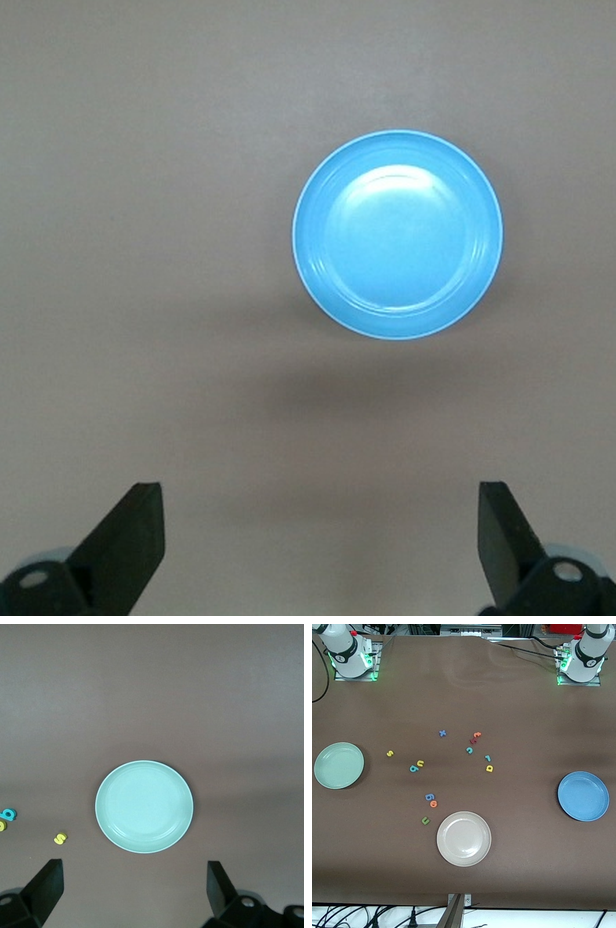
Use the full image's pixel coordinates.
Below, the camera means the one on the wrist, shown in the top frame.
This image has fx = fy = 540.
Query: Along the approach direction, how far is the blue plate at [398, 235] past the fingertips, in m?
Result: Close to 0.368 meters.
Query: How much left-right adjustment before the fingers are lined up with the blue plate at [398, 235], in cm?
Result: Something like 5.0 centimeters to the right.
